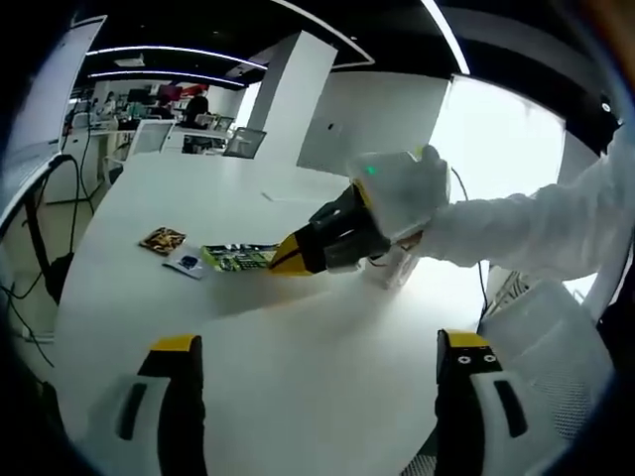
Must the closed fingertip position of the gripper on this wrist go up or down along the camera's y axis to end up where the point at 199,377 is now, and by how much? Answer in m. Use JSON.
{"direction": "down", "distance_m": 0.019}

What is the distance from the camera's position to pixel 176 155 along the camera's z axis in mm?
720

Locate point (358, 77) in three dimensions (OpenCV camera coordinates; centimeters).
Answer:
(65.7, -281.6, 284.1)

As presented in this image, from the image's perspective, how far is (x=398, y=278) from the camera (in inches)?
13.28

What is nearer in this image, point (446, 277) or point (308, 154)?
point (446, 277)

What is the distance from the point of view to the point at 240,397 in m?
0.125

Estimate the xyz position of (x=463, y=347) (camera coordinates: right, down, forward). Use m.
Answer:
(0.069, 0.053, 0.074)

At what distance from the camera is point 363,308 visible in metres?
0.281

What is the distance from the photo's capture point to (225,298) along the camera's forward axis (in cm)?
21.6

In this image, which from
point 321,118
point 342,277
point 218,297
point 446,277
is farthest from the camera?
point 321,118

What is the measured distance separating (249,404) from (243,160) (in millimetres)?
1031

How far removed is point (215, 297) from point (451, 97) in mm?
3209

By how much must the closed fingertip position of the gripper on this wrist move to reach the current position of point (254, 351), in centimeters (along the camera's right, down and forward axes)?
(-6.1, 5.8, 4.7)

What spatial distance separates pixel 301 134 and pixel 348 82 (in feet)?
4.867

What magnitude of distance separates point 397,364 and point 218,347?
197 mm

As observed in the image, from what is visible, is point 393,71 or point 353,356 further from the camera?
point 393,71

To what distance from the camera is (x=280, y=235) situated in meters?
0.392

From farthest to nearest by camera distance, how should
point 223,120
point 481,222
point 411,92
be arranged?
point 223,120 → point 411,92 → point 481,222

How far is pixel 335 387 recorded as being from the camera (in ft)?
0.531

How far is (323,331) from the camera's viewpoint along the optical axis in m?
0.224

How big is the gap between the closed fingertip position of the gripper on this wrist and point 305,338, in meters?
0.102

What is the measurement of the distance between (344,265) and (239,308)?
126mm

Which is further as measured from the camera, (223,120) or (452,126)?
(223,120)

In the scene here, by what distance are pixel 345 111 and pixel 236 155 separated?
2.109 meters

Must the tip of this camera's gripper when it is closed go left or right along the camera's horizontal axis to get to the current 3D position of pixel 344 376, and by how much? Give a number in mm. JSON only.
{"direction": "right", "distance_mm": 26}

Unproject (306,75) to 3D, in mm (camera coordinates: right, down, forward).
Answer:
(-216, -2308, 2315)

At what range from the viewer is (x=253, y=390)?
5.34 inches
